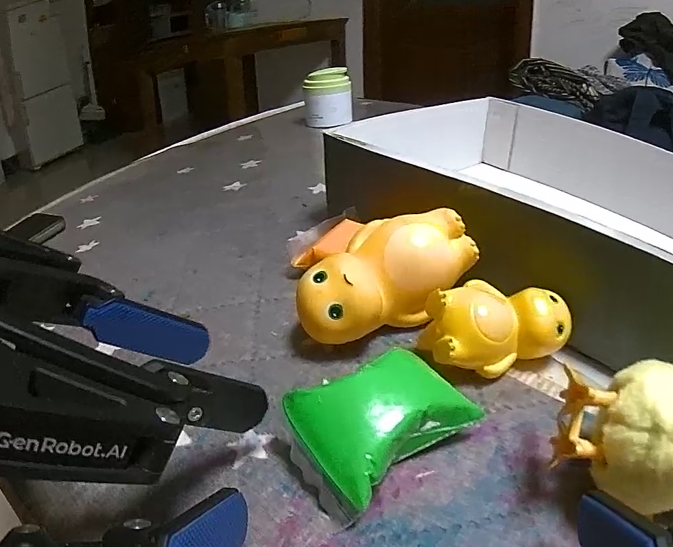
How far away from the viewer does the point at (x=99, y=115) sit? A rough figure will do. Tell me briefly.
The point at (x=99, y=115) sits about 165 inches away.

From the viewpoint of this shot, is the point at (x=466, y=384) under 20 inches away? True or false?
true

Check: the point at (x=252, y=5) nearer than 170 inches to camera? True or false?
true

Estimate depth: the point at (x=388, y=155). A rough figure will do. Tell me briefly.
12 inches, roughly.

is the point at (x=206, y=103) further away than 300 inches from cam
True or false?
false

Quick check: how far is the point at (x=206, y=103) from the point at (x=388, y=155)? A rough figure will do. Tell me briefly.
Close to 145 inches.

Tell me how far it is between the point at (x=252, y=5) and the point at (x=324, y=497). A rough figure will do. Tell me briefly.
approx 119 inches

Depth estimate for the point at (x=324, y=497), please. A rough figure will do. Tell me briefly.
7 inches, roughly.

